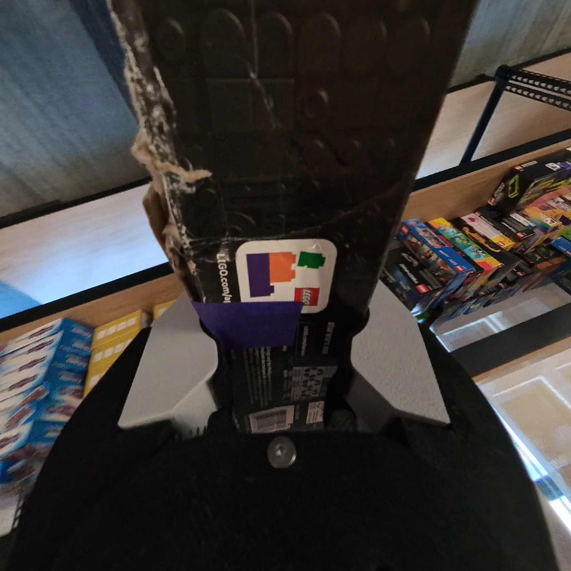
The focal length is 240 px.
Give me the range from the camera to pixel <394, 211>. Pixel <394, 211> is at a depth of 61 millimetres.
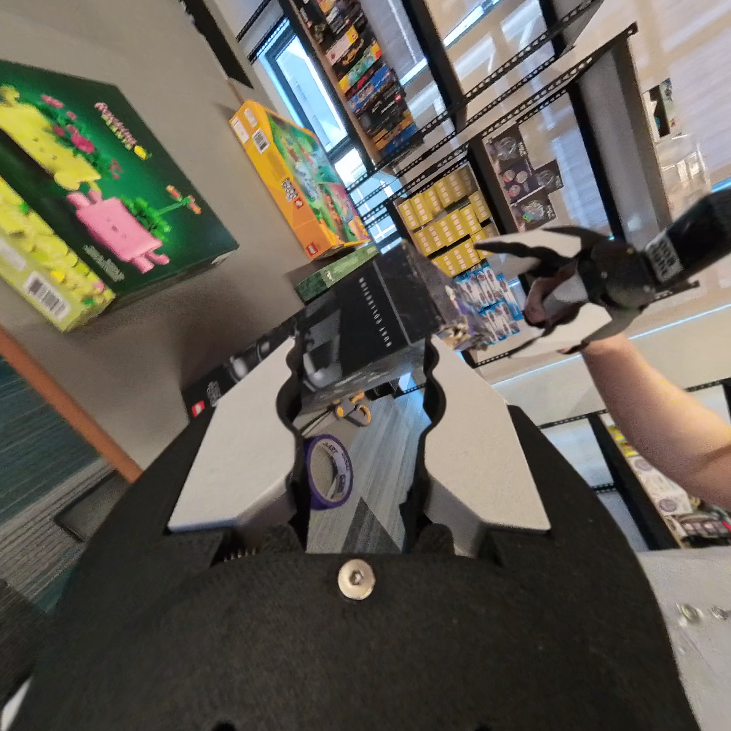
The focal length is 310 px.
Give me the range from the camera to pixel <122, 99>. Pixel <122, 99> is at a depth of 321 millimetres.
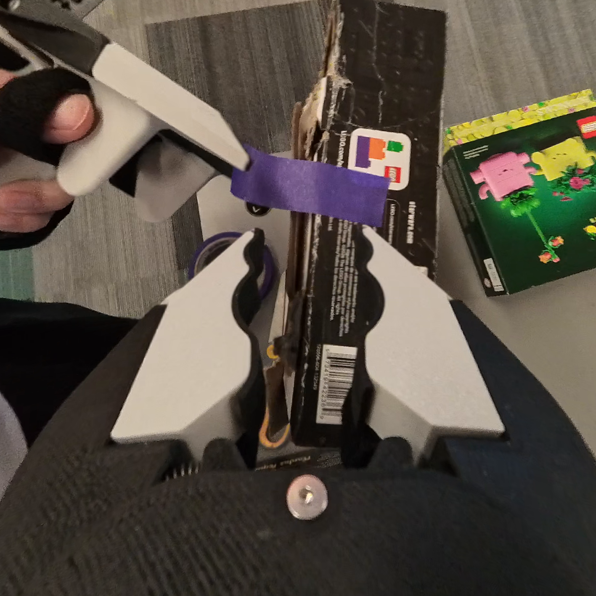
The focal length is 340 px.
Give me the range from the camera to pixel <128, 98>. Pixel <128, 98> is at a depth of 123 millimetres.
